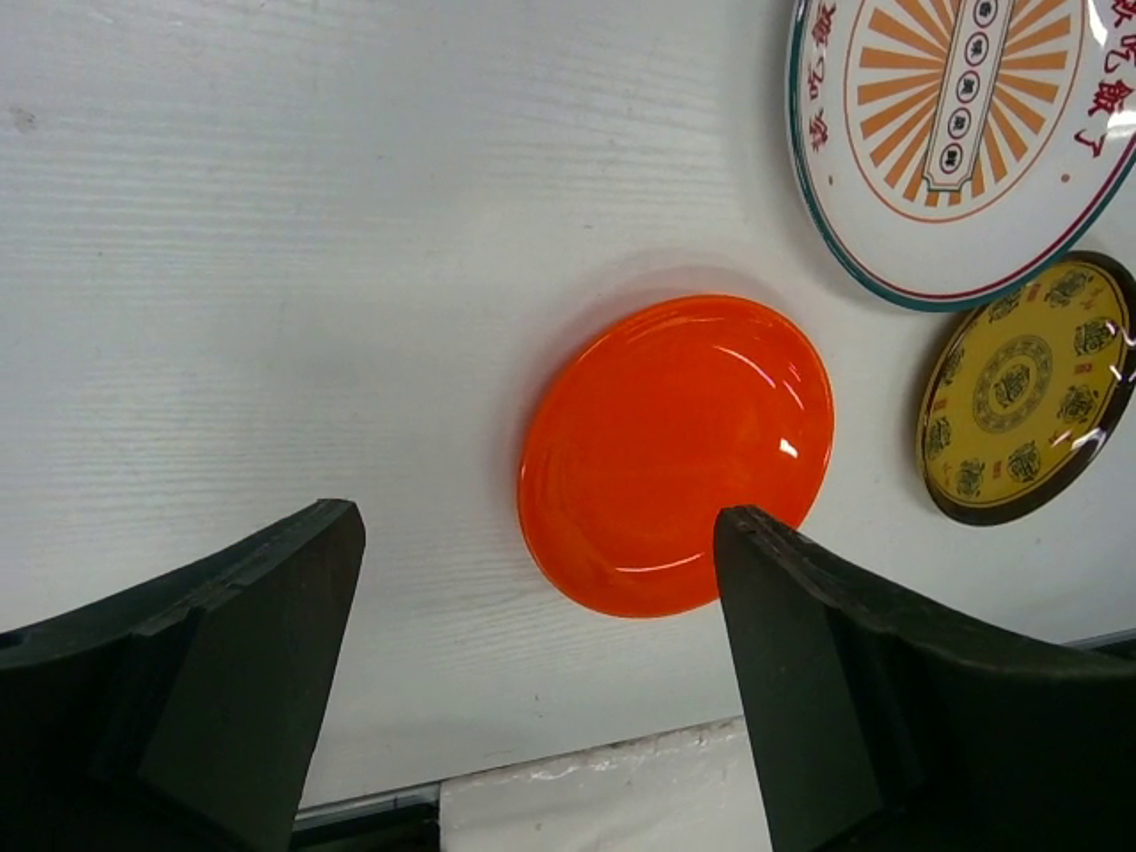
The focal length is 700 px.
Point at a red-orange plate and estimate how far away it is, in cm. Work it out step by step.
Pixel: (693, 412)
Edge pixels: (542, 569), (803, 336)
Apparent size = sqrt((803 - 542)^2 + (569 - 336)^2) = 350 px
True size ≈ 14.7 cm
Distance = focal length * true size / apparent size = 700 * 14.7 / 350 = 29.4 cm
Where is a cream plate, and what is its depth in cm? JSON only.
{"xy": [961, 128], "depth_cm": 29.4}
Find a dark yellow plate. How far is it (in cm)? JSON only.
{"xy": [1032, 380], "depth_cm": 37.0}
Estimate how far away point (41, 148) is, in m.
0.197
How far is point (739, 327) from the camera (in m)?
0.282
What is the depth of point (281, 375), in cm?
24.2
